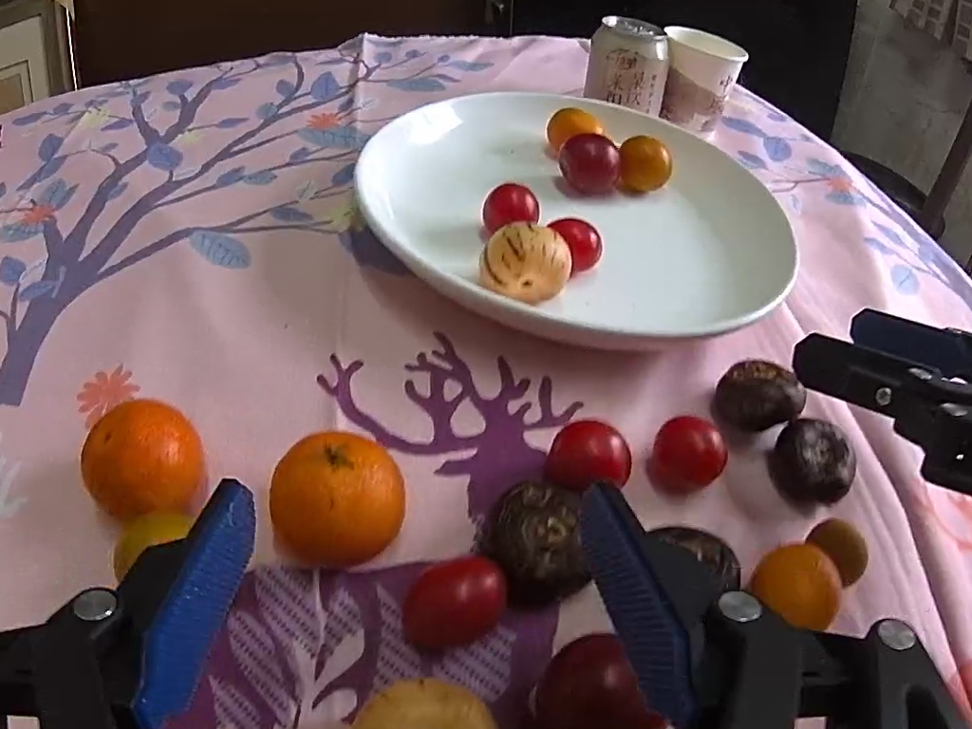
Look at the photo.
### Sweeping sideways from the photo's centre, which direction gets you to the edge without ever passing the red cherry tomato located at column 690, row 453, right or left?
Options: left | right
left

### Is a rightward move in the image the correct choice for getting from the red cherry tomato located at column 690, row 453 to the orange located at column 337, row 491?
Options: no | yes
no

